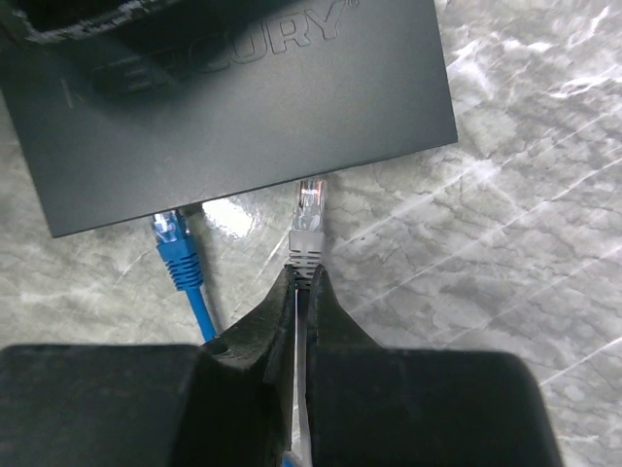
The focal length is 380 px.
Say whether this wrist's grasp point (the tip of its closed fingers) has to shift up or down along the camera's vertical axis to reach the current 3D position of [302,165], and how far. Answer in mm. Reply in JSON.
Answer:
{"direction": "up", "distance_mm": 41}

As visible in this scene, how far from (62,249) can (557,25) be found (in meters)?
0.232

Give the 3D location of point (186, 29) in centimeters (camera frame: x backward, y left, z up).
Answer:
(-12.8, 4.5, 6.8)

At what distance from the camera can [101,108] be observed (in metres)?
0.132

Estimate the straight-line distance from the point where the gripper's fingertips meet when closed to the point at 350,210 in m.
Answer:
0.037

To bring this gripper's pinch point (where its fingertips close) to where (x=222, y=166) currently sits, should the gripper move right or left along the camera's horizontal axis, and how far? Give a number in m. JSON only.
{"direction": "left", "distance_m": 0.028}

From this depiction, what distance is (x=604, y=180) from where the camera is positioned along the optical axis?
0.520 ft

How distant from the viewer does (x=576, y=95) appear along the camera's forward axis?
15.3cm

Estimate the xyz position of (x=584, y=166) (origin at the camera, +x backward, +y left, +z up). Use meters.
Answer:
(-0.158, -0.111, 0.027)

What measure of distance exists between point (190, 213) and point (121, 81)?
60 millimetres

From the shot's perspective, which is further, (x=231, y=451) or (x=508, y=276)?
(x=508, y=276)

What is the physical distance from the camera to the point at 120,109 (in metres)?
0.131

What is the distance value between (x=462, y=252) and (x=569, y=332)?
6.2 cm

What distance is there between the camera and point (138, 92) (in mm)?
130

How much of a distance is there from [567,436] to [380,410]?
8.09 inches

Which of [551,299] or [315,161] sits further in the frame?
[551,299]

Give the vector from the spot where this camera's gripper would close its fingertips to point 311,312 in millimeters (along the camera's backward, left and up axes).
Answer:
(50, -4, -2)

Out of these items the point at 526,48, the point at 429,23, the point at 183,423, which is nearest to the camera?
the point at 183,423

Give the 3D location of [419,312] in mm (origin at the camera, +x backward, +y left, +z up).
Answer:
(-173, -46, -37)

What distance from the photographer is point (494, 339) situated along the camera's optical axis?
0.568 feet

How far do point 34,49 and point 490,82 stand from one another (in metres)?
0.169

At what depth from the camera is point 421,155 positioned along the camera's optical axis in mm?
160

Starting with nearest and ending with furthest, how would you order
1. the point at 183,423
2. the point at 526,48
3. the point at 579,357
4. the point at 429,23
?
1. the point at 183,423
2. the point at 429,23
3. the point at 526,48
4. the point at 579,357

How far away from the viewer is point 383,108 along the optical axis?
12.9cm

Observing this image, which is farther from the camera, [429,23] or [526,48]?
[526,48]

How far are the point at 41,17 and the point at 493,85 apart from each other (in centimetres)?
15.1

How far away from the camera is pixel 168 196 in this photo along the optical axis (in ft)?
0.443
